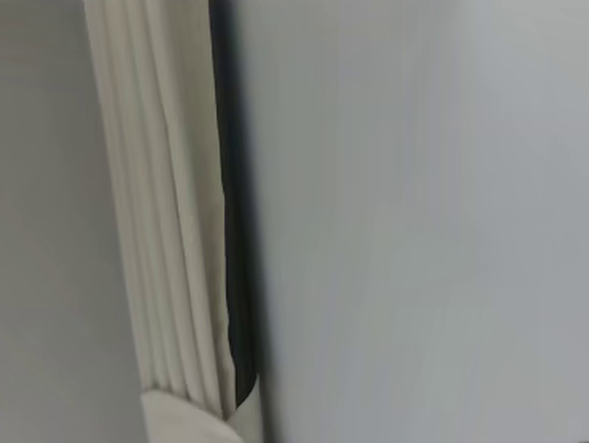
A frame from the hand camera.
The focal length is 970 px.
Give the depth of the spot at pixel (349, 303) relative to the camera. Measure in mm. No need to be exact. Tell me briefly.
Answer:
That's 895 mm.
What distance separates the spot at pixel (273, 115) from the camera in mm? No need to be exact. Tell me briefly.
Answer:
Roughly 1054 mm.
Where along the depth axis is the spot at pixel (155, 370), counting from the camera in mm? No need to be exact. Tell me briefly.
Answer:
Depth: 1166 mm.
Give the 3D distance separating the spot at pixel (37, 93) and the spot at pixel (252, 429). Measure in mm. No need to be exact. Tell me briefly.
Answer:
About 549 mm apart.
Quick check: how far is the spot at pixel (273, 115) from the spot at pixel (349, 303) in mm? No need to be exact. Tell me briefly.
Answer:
258 mm
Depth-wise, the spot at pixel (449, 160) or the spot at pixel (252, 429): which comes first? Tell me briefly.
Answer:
the spot at pixel (449, 160)
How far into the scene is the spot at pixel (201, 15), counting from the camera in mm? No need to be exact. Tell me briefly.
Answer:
About 1155 mm.
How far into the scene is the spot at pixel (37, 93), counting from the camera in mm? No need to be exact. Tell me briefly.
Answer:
About 1333 mm from the camera.
